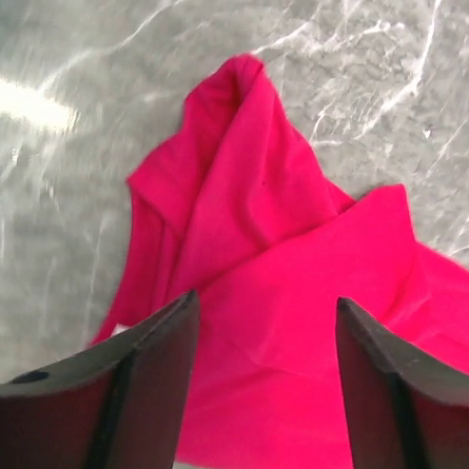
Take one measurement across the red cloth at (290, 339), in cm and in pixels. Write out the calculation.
Physical size ~ 25.5 cm
Edge pixels: (194, 463), (405, 194)
Size in pixels = sqrt((405 - 194)**2 + (463 - 194)**2) = 342 px
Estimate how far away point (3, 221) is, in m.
0.21
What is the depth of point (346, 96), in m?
0.30
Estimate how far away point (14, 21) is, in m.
0.20
